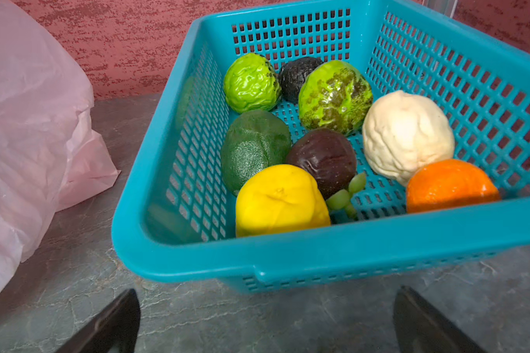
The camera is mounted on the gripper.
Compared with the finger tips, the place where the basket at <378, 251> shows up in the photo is higher.
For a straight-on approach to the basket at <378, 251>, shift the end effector 42 mm right and 18 mm up.
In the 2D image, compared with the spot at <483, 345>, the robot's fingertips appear higher.
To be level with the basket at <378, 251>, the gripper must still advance 6 mm.
